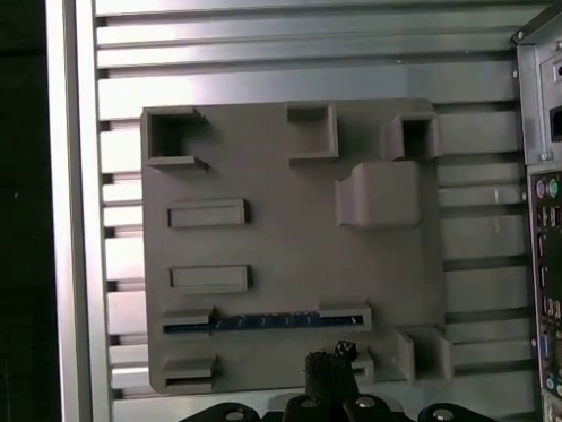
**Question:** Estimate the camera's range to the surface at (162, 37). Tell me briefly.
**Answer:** 13.3in.

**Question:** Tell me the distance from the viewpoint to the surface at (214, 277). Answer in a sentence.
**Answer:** The camera is 12.6in from the surface at (214, 277).

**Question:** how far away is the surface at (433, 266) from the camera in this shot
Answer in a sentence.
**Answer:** It's about 12.9in away.

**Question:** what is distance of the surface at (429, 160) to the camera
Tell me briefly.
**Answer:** 12.9in or so.

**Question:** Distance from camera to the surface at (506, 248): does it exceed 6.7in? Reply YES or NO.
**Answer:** YES

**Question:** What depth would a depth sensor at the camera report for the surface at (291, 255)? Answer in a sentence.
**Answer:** That's 12.9in.

